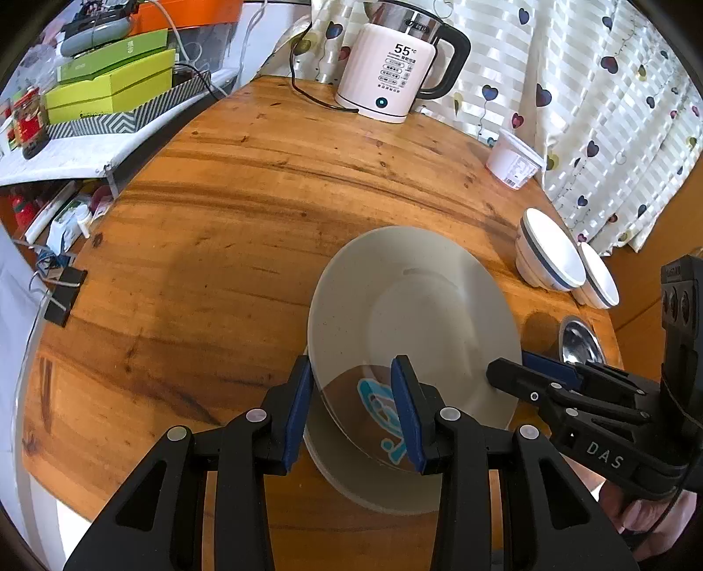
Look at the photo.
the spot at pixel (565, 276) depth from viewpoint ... 21 cm
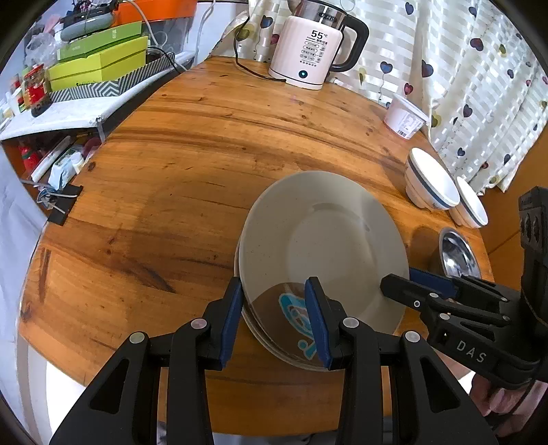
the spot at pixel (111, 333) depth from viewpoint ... 11 cm
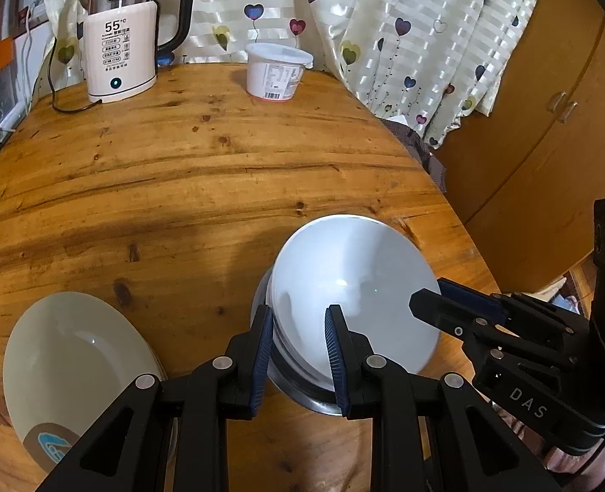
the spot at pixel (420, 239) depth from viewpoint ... 30 cm
